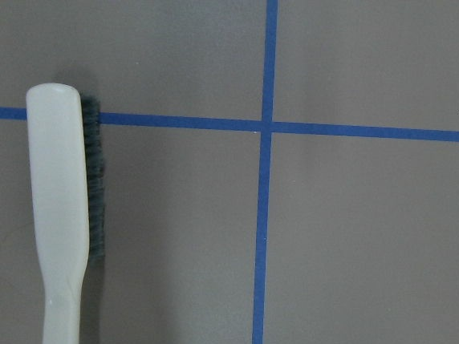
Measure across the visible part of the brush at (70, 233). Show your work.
True size ≈ 5.6 cm
Edges: (35, 235), (103, 232)
Size in the image = √((103 − 35)² + (235 − 232)²) = 68 px
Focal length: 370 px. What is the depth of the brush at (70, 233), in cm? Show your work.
Depth = focal length × true size / size in the image = 370 × 5.6 / 68 = 30.5 cm
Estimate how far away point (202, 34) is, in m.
0.329
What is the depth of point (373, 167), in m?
0.349
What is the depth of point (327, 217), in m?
0.347
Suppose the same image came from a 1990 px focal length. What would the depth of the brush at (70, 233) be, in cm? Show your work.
Depth = focal length × true size / size in the image = 1990 × 5.6 / 68 = 163.9 cm
